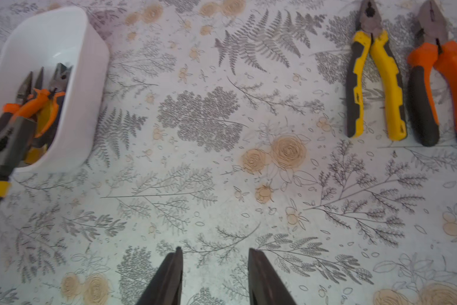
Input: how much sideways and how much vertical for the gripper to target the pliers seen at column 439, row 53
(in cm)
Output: right: 24.4 cm and up: 8.0 cm
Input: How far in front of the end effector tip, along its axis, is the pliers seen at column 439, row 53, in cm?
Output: 17.5 cm
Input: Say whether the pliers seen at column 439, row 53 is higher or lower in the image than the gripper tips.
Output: higher
